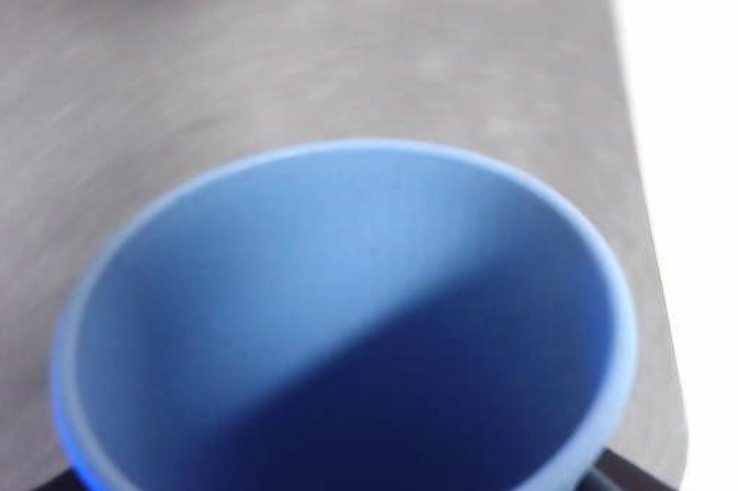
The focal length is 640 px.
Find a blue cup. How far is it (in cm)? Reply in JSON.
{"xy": [341, 368], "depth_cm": 13.7}
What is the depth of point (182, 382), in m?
0.11
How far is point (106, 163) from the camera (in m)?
0.24
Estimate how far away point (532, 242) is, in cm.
10.1
